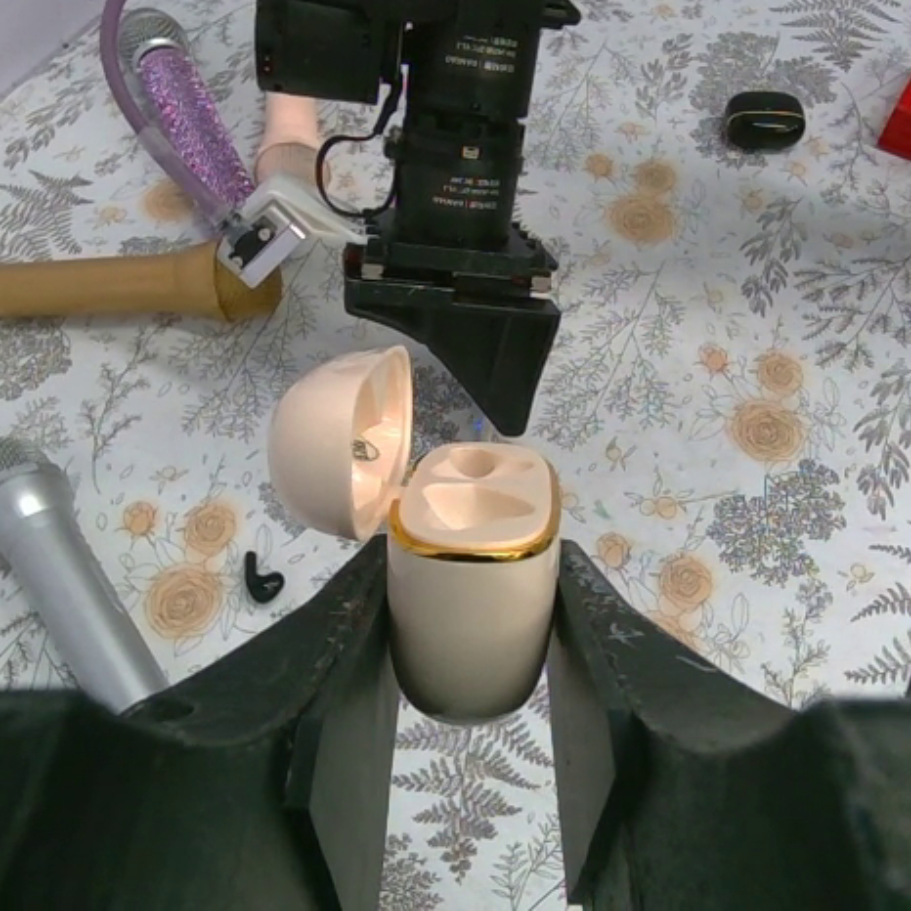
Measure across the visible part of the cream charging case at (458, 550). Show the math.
True size ≈ 5.0 cm
Edge pixels: (336, 360), (539, 676)
Apparent size = √((539 − 336)² + (676 − 360)²) = 376 px
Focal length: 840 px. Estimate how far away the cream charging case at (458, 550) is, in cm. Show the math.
Depth = focal length × true size / apparent size = 840 × 5.0 / 376 = 11.2 cm
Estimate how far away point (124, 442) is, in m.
0.471
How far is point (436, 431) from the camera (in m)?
0.474
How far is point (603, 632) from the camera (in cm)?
9.7
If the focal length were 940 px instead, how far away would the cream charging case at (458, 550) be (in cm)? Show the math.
Depth = focal length × true size / apparent size = 940 × 5.0 / 376 = 12.5 cm
